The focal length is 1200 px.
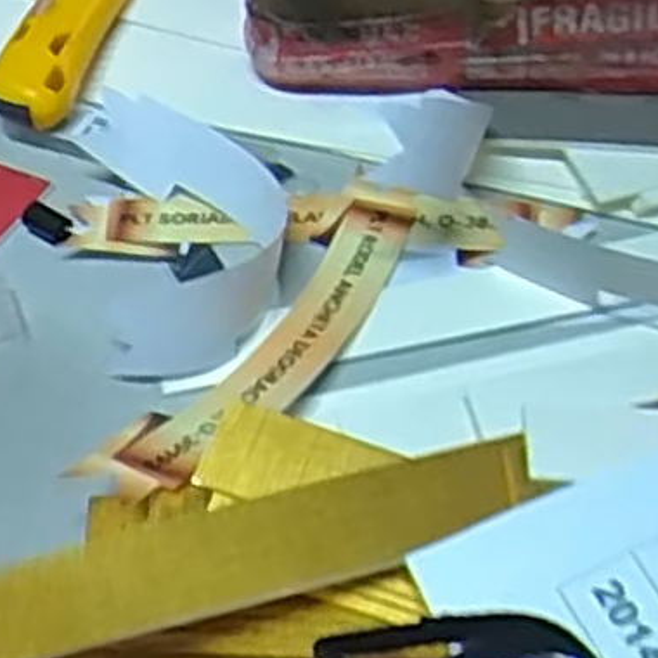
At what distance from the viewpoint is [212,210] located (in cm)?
41.5

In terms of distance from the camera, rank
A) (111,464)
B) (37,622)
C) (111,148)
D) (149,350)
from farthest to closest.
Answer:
1. (111,148)
2. (149,350)
3. (111,464)
4. (37,622)

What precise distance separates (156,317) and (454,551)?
139mm

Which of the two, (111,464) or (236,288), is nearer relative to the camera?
(111,464)

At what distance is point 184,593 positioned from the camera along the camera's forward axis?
28.1cm

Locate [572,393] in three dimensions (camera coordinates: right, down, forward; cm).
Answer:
(6.4, 1.6, 32.3)

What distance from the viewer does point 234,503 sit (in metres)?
0.296

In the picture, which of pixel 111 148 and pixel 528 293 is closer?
pixel 528 293

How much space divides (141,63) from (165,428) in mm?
214

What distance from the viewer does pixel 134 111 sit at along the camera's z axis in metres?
0.419

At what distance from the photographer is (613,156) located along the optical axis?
0.410 metres

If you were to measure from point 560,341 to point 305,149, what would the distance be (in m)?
0.125

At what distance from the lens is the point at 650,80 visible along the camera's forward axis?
0.421 meters

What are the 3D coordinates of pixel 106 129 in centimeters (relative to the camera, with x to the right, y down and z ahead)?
(-8.0, -7.2, 42.4)

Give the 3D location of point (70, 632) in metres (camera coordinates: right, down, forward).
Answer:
(-0.058, 0.068, 0.273)

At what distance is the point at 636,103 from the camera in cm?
42.1

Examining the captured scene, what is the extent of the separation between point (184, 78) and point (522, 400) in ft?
0.757

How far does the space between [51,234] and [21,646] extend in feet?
0.570

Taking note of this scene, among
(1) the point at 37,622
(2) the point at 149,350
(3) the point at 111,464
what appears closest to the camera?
(1) the point at 37,622

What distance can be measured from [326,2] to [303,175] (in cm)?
6.2

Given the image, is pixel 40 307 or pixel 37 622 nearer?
pixel 37 622

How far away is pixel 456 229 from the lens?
15.98 inches

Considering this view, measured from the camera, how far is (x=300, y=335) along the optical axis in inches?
14.65
